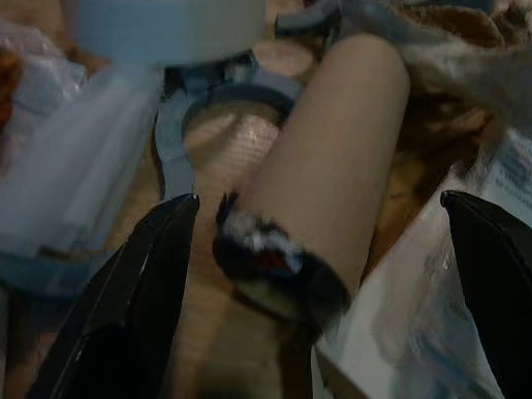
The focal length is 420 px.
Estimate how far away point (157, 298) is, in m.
0.078
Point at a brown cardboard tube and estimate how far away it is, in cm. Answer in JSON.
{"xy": [319, 184], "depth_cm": 11.4}
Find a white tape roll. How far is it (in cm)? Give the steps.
Location: (209, 26)
Opposite edges: (61, 8), (265, 18)
Size in pixels = √((265 - 61)² + (18 - 8)²) = 204 px
Physical size ≈ 7.2 cm
Distance = focal length × physical size / size in pixels = 420 × 7.2 / 204 = 14.8 cm
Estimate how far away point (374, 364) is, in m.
0.106
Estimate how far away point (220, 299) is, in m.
0.131
